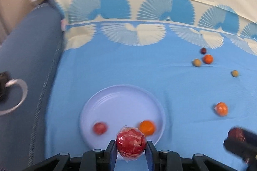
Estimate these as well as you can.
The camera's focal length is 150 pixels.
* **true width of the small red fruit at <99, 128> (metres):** 0.036
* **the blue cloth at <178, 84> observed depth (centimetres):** 44.6
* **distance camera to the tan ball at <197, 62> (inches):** 18.9
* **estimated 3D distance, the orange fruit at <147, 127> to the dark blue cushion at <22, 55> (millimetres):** 367
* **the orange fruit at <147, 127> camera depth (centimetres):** 34.0
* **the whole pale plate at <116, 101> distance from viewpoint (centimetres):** 40.1
